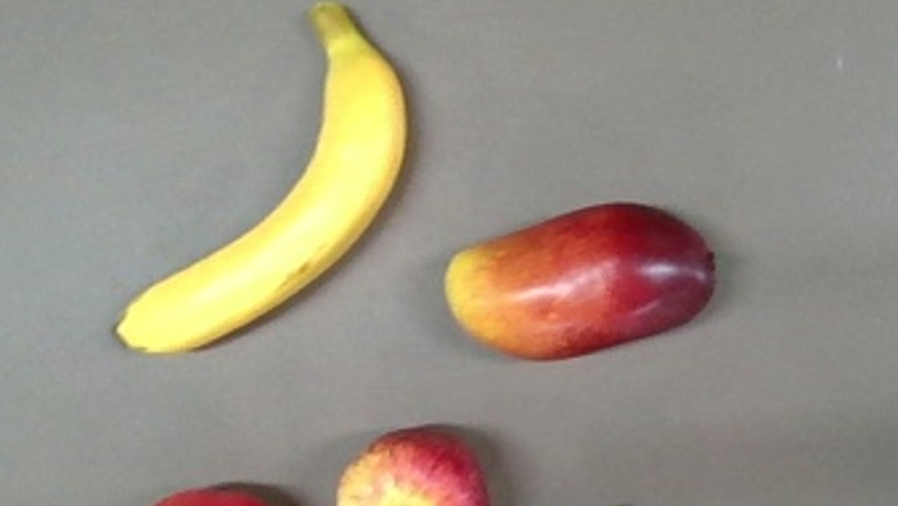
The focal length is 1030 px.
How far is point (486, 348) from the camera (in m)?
0.511
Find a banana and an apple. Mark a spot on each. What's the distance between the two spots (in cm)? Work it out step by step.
Banana: pixel (345, 186), depth ≈ 47.2 cm
Apple: pixel (414, 496), depth ≈ 45.7 cm
Difference in the image plane ≈ 14.5 cm
Depth difference = 47.2 − 45.7 = 1.5 cm
Total distance = √(difference in the image plane² + depth difference²) = √(14.5² + 1.5²) = 14.6 cm
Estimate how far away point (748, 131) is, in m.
0.491
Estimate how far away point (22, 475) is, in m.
0.532
